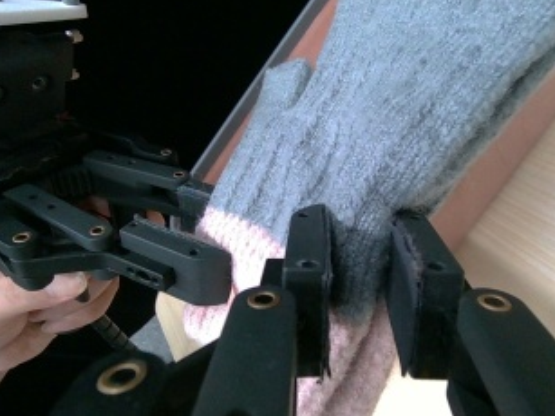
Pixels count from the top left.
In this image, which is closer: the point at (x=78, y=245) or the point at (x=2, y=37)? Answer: The closer one is the point at (x=78, y=245).
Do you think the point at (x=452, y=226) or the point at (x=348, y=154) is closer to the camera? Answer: The point at (x=348, y=154), it seems.
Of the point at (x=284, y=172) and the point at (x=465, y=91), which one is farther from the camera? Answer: The point at (x=284, y=172), by depth.
